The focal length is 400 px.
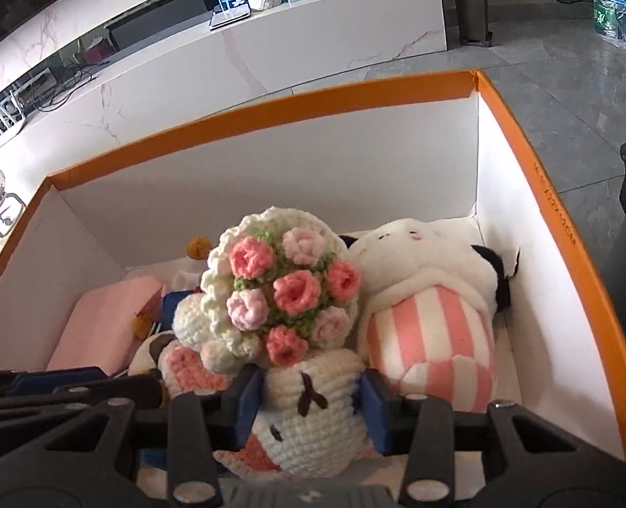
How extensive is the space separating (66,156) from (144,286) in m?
1.476

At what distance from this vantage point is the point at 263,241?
0.140 meters

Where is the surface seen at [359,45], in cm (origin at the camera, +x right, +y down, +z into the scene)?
(16.2, -74.6, 127.3)

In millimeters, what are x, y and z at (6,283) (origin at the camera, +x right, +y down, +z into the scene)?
(-209, 16, 212)

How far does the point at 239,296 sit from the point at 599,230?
839 millimetres

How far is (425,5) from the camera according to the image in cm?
117.3

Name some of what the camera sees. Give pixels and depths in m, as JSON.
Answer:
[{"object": "bunny", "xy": [309, 419], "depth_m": 0.119}]

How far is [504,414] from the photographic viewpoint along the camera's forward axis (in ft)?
0.254

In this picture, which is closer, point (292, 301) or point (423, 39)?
point (292, 301)

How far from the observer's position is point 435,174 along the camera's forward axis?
0.750 ft

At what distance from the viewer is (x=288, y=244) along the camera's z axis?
139 mm

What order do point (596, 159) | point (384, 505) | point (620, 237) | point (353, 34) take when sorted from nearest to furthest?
1. point (384, 505)
2. point (620, 237)
3. point (596, 159)
4. point (353, 34)

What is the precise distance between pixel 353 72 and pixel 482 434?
56.52 inches

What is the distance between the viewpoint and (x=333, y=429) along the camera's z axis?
118mm

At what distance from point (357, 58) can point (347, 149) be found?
1280 millimetres

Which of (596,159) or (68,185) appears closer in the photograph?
(68,185)

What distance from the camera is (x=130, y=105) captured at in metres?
1.278

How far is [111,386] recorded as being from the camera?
14.9 cm
